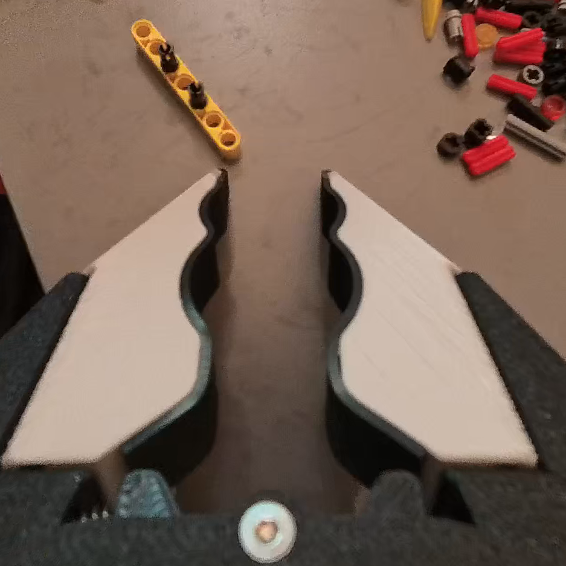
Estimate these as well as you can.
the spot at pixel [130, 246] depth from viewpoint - 10.2 cm
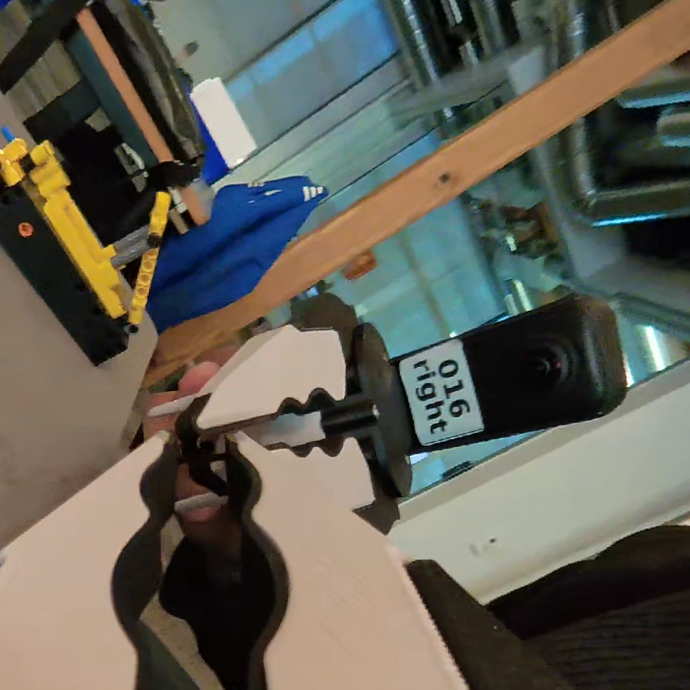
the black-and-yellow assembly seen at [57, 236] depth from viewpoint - 34.6 cm
